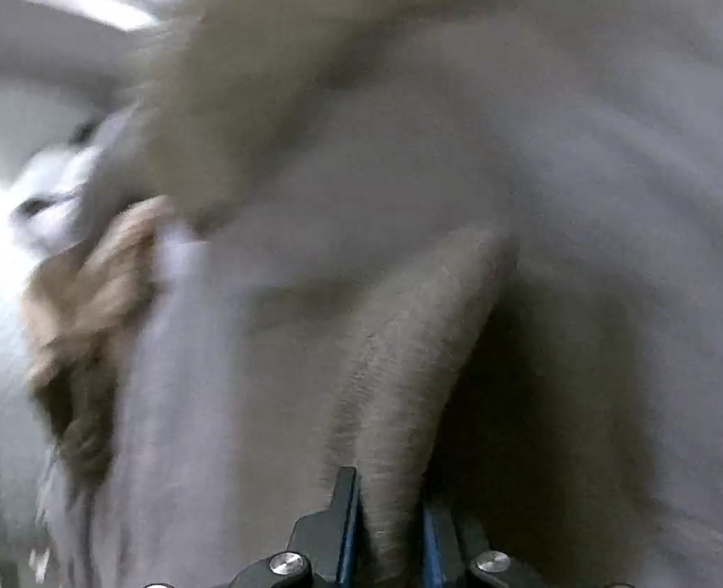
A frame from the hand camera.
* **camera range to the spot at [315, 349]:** 242 millimeters
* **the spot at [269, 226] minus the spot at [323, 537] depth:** 251 millimeters
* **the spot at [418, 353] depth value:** 106 millimeters
